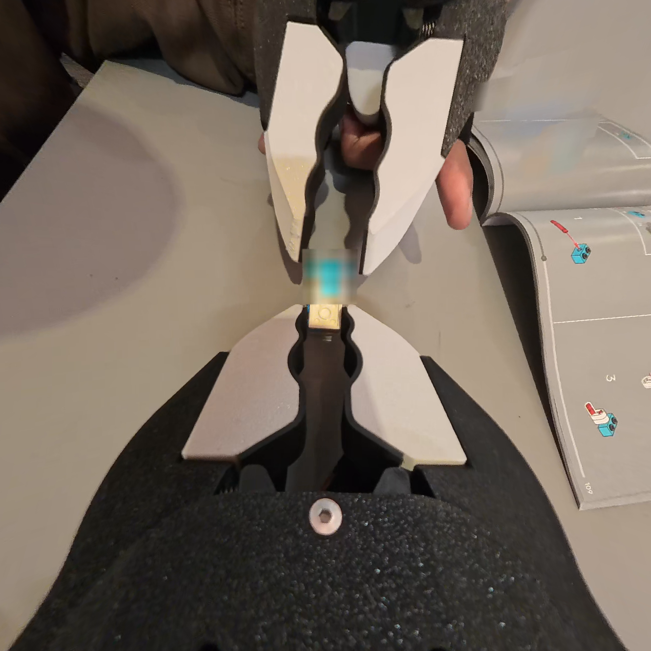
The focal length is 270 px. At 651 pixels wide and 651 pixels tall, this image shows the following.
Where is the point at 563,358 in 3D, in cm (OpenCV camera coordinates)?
(13.5, 1.9, 15.4)

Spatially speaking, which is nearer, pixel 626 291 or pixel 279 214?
pixel 279 214

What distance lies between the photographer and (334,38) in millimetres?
117

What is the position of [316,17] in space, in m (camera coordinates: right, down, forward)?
(-0.003, -0.123, 0.109)

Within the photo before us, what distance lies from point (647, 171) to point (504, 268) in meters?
0.122

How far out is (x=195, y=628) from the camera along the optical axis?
1.50 inches

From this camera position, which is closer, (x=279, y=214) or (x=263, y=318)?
(x=279, y=214)

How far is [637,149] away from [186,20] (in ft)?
1.076

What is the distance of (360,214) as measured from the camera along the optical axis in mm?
194

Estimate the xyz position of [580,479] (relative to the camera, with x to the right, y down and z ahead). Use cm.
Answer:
(13.4, 8.1, 14.3)

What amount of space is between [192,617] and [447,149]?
0.149 m

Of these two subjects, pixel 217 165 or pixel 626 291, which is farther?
pixel 217 165

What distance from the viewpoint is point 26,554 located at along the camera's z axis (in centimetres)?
12.0

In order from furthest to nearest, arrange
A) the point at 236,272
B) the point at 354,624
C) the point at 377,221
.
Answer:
the point at 236,272, the point at 377,221, the point at 354,624

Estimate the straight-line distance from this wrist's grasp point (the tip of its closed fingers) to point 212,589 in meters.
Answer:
0.115

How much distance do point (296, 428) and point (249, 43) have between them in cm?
25.0

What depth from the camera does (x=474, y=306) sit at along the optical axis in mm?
176

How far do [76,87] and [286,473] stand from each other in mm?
347

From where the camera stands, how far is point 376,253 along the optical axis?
123 mm

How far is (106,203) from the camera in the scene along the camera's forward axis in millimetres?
183

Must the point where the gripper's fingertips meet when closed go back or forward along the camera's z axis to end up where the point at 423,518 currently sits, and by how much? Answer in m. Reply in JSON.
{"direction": "back", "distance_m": 0.095}

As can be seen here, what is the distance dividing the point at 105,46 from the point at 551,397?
40.1 centimetres

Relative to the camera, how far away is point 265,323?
0.362 feet

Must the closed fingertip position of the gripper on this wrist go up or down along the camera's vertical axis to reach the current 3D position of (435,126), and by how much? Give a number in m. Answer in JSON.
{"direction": "up", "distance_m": 0.071}

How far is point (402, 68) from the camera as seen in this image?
107 millimetres

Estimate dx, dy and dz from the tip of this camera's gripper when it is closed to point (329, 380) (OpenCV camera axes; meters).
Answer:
(0.002, 0.039, 0.010)

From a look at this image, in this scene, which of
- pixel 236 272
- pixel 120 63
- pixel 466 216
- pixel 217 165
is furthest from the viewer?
pixel 120 63
